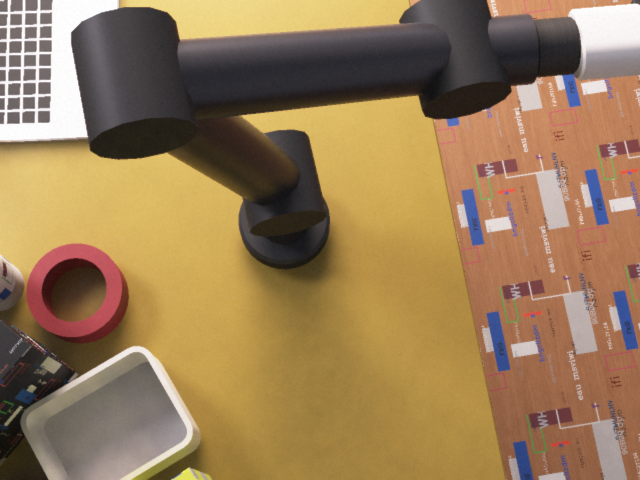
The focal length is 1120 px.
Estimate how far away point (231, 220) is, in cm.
138.0
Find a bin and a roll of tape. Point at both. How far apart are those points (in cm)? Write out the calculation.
Bin: pixel (112, 422), depth ≈ 131.8 cm
Roll of tape: pixel (58, 267), depth ≈ 133.2 cm
Gap across the image ≈ 19.3 cm
Depth gap = 133.2 - 131.8 = 1.4 cm
Distance = √(gap across the image² + depth gap²) = √(19.3² + 1.4²) = 19.4 cm
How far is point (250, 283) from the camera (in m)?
1.361
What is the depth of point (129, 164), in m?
1.398
